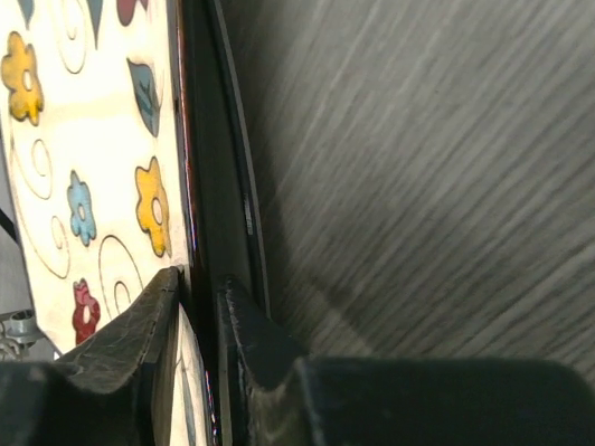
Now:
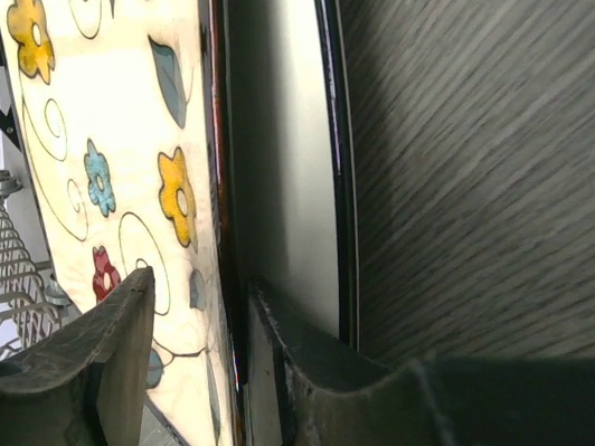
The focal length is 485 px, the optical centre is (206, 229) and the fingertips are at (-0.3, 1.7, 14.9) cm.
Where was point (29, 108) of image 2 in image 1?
[17, 151]
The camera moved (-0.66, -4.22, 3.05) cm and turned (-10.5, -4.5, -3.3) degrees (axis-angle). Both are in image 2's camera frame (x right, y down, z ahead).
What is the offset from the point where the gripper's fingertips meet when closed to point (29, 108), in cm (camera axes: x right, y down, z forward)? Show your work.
Match in image 1: (17, 151)
Lens distortion: small
Without the rotation = (17, 151) rotated by (10.5, 4.5, 3.3) degrees = (59, 49)
Shift in y = 49 − 108 = -59 px
Pixels from centre = 49 − 229 = -180 px
Depth = (focal length × move down − pixels from centre × move ahead) / shift = (485 × (-4.22) − (-180) × 3.05) / (-59) = (-2046.7 − (-549)) / (-59) = -1497.7 / (-59) = 25.4 cm
Right of the camera = (x − centre x) × depth / focal length = (29 − 206) × 25.4 / 485 = -9.3 cm
Down from the camera = (y − centre y) × depth / focal length = (108 − 229) × 25.4 / 485 = -6.3 cm
Offset = (right, down, depth) − fingertips = (-9.3, -6.3, 25.4) − (-0.3, 1.7, 14.9) = (-9.0, -8.0, 10.5) cm
Between the fingers? no
